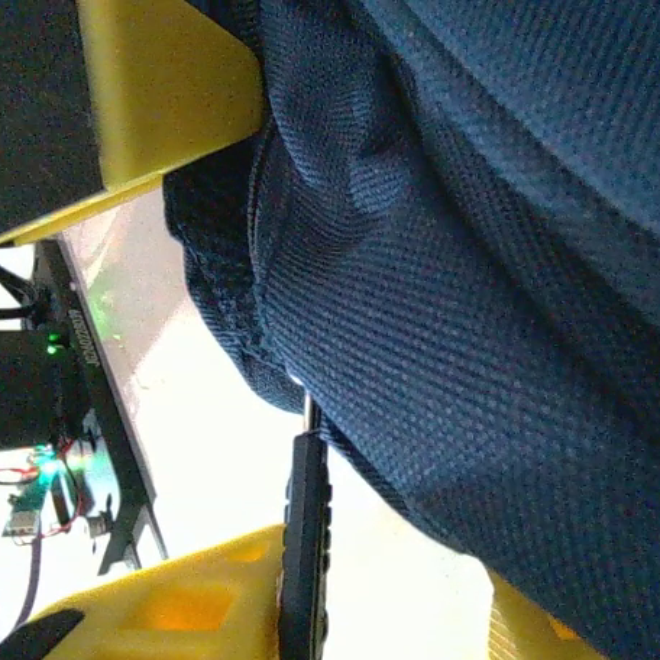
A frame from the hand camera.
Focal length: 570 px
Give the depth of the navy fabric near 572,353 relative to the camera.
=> Roughly 0.063 m
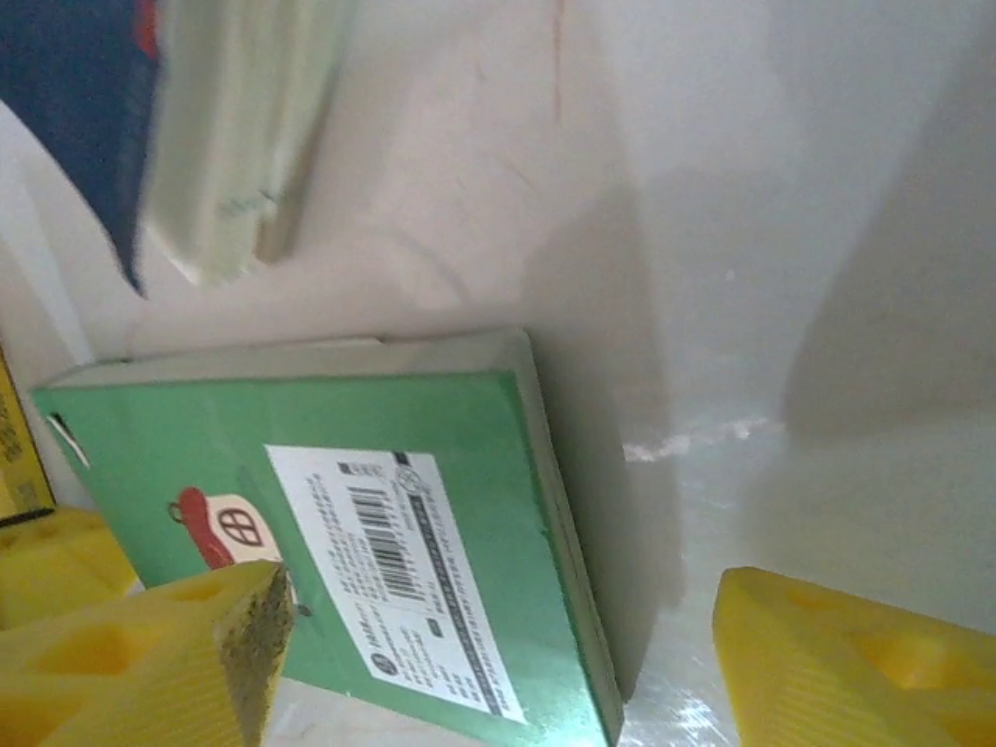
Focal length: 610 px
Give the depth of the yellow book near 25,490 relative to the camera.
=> Roughly 0.223 m
